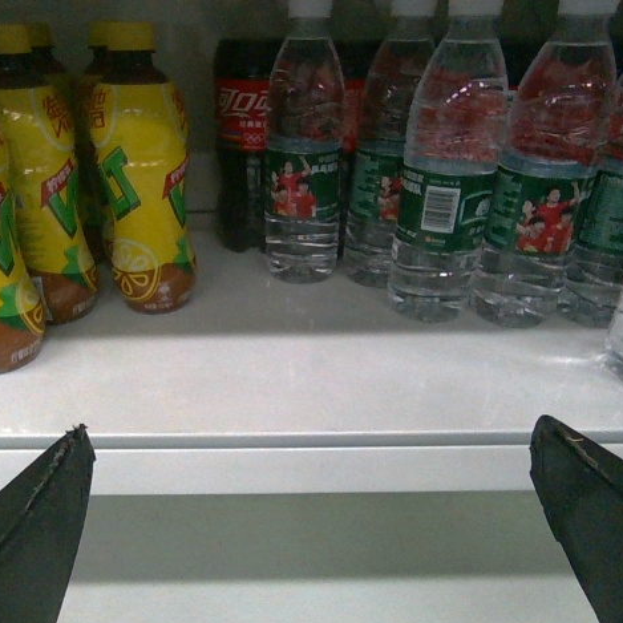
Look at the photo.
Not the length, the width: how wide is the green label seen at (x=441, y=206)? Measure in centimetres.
5.8cm

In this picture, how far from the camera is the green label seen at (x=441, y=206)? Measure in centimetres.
36.7cm

